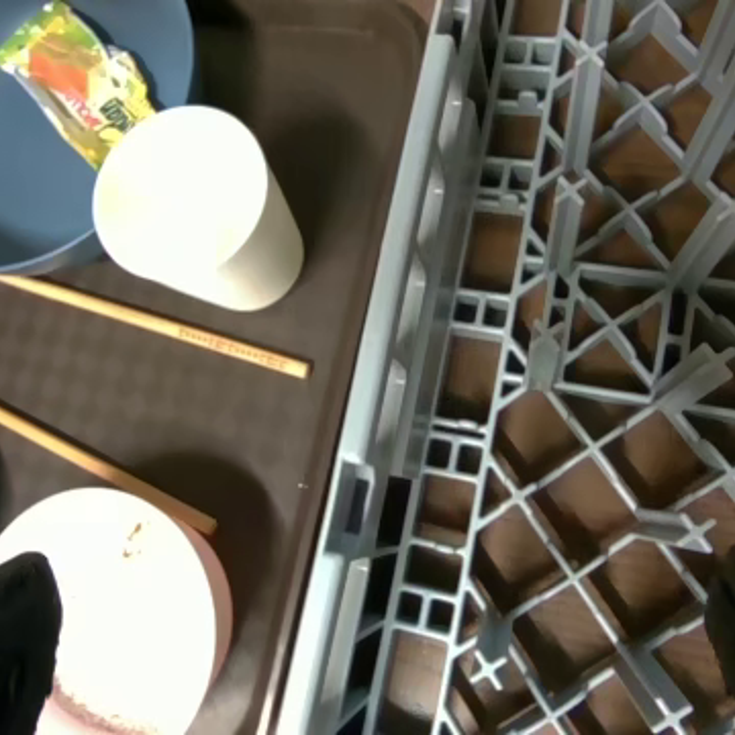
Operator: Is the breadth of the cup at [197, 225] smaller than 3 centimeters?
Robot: No.
